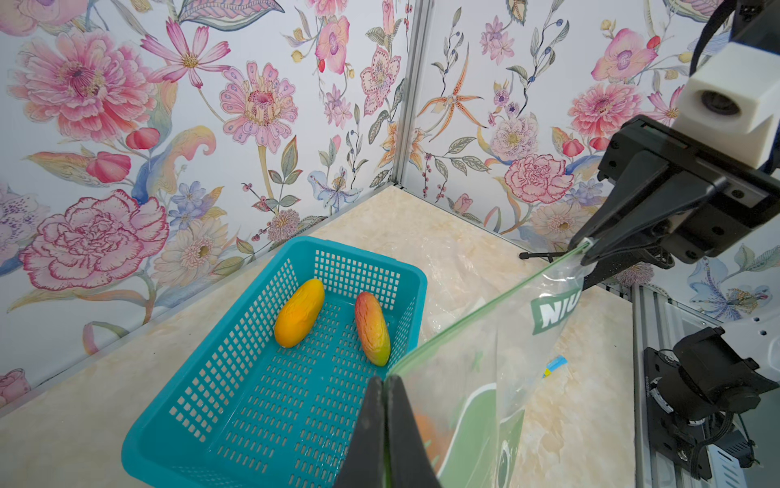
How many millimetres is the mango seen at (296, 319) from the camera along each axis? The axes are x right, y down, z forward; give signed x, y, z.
(-144, 123, 440)

